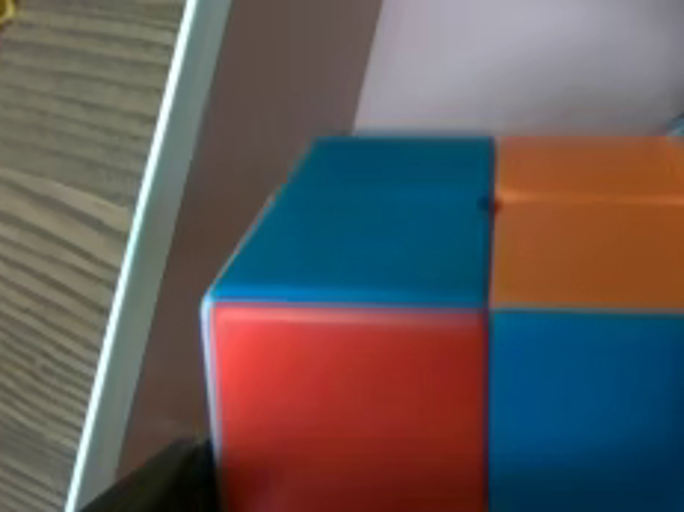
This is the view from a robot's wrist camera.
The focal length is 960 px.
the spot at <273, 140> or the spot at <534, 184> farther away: The spot at <273, 140>
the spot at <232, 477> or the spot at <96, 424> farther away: The spot at <96, 424>
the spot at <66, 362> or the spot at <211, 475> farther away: The spot at <66, 362>
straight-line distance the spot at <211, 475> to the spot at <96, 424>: 3.8 inches
